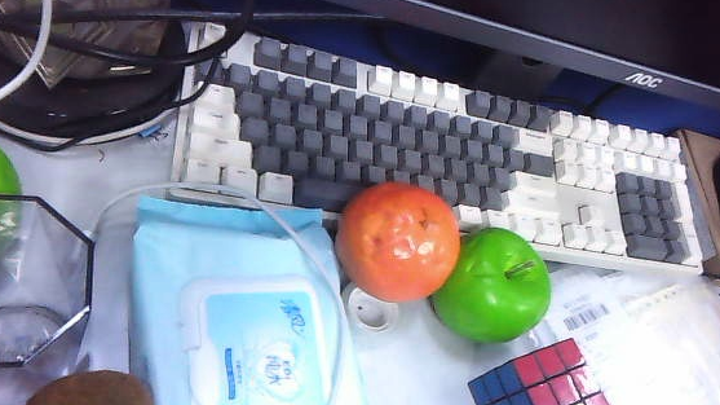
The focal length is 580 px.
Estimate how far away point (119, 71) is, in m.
0.382
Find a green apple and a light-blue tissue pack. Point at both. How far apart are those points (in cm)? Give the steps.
Green apple: pixel (494, 298), depth ~ 37.8 cm
Light-blue tissue pack: pixel (235, 318), depth ~ 32.7 cm
Offset in the image plane ~ 15.3 cm
Depth offset = 37.8 - 32.7 = 5.1 cm
Straight-line distance = sqrt(offset in the image plane**2 + depth offset**2) = sqrt(15.3**2 + 5.1**2) = 16.1 cm
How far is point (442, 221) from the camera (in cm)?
35.3
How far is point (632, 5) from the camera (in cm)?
30.7
